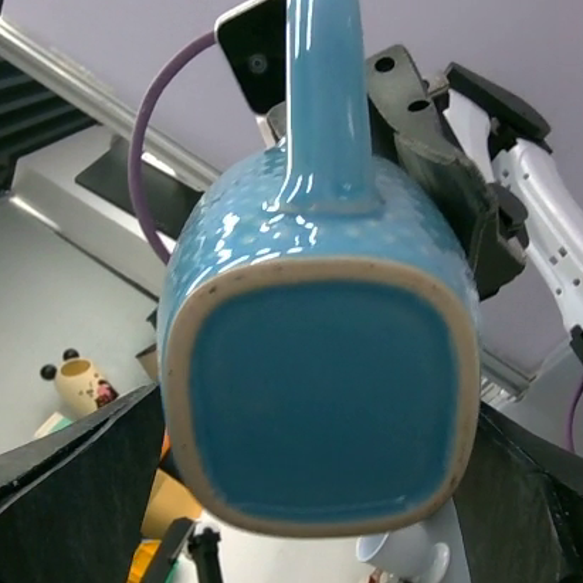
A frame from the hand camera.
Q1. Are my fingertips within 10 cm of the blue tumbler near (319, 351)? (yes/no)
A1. Yes

